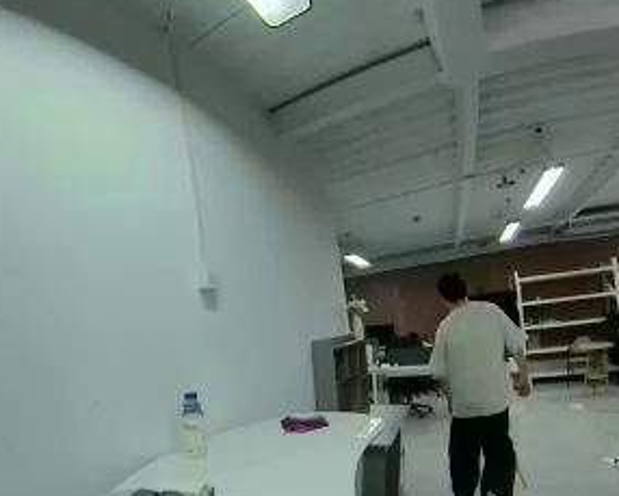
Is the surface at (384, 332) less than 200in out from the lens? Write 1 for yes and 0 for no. 0
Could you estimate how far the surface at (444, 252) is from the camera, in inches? I'd estimate 246.2in.
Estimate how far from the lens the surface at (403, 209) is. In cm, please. I'd estimate 506.0cm.
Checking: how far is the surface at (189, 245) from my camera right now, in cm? Roughly 117.2cm.
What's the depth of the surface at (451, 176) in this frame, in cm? Roughly 407.1cm from the viewpoint.
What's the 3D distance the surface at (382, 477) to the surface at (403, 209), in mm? That's roughly 3872mm.
